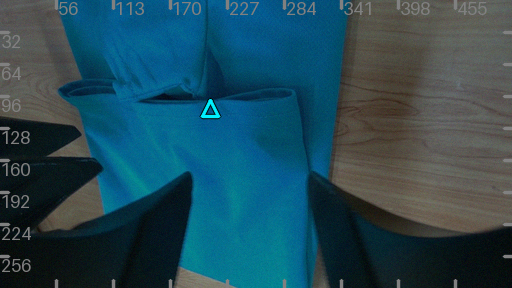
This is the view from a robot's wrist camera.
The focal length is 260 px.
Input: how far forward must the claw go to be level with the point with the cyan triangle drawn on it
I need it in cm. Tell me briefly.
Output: Close to 3.6 centimetres.
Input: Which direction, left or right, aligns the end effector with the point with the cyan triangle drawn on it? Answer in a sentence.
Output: Left for the point with the cyan triangle drawn on it.
